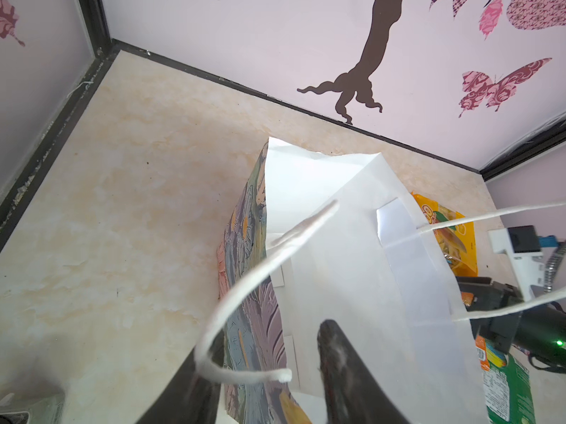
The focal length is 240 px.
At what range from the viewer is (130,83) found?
1.507 ft

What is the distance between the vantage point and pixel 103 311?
309mm

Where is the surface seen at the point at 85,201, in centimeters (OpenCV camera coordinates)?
(-30.6, -1.5, 34.9)

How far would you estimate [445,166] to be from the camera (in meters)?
0.771

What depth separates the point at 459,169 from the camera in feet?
2.608

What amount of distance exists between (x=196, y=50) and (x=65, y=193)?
1.291ft

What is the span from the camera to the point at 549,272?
0.308 metres

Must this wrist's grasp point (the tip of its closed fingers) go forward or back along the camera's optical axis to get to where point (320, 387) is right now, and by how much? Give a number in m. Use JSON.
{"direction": "forward", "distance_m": 0.150}

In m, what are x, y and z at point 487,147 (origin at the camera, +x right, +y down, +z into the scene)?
(0.664, -0.199, 0.804)

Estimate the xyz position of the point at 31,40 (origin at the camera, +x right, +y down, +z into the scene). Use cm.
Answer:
(-39.5, -25.1, 33.9)

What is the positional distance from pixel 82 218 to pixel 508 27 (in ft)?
2.892

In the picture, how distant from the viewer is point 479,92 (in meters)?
0.641

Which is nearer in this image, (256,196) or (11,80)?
(256,196)

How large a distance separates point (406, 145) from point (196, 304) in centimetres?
74.8

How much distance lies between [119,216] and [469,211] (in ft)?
2.866

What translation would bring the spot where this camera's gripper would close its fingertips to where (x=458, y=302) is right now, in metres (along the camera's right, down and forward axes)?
(0.135, 0.016, 0.089)

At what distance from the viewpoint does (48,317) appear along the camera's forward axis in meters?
0.286

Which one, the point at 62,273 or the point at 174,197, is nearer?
the point at 62,273

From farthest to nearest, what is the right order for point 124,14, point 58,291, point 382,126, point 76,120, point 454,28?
1. point 382,126
2. point 454,28
3. point 124,14
4. point 76,120
5. point 58,291

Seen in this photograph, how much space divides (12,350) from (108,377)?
10.8cm

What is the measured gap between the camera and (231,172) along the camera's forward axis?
467 mm

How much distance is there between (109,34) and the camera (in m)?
0.483

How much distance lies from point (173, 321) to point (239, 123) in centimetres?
38.8

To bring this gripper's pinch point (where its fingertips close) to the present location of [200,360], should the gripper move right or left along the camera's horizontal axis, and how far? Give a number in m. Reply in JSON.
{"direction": "left", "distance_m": 0.019}

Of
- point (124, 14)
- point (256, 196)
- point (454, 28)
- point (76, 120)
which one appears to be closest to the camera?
point (256, 196)

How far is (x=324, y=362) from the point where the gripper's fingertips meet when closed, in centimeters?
2.2

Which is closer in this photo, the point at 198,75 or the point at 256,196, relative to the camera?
the point at 256,196
